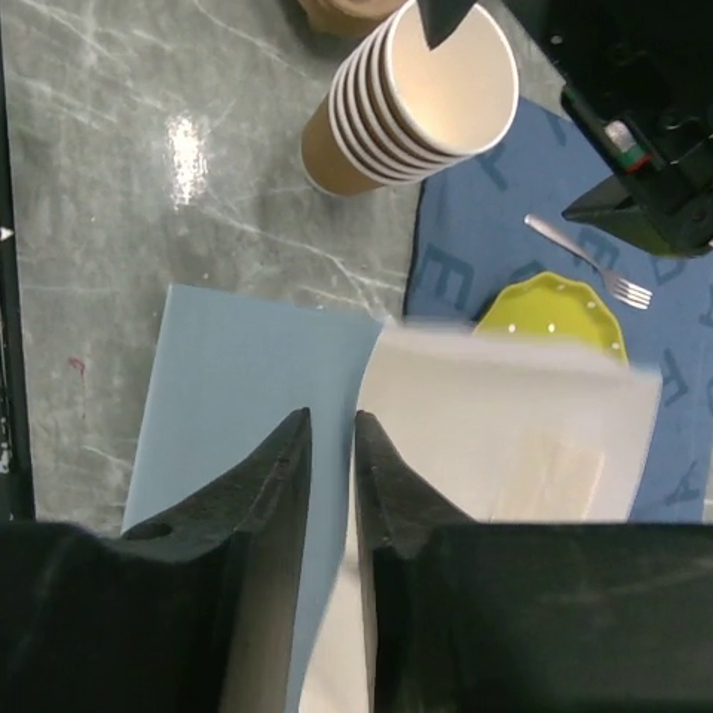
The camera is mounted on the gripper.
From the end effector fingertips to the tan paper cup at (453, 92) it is 242 millimeters.
